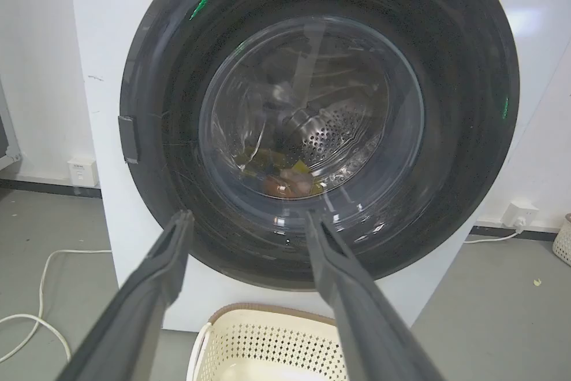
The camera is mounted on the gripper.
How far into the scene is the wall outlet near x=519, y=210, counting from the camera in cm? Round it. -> 103
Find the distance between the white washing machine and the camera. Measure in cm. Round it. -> 42
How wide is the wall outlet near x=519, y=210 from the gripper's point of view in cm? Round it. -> 10
